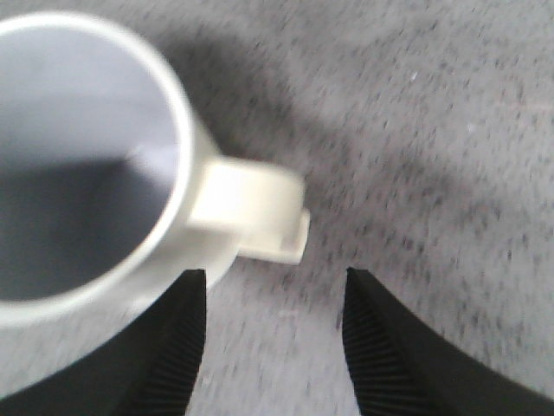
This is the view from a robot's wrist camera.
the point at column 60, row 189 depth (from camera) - 7.2 in
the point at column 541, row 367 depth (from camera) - 6.8 in
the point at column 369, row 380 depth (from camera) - 3.1 in
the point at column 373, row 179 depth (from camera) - 7.9 in
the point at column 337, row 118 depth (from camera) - 8.3 in
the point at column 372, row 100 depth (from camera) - 8.3 in
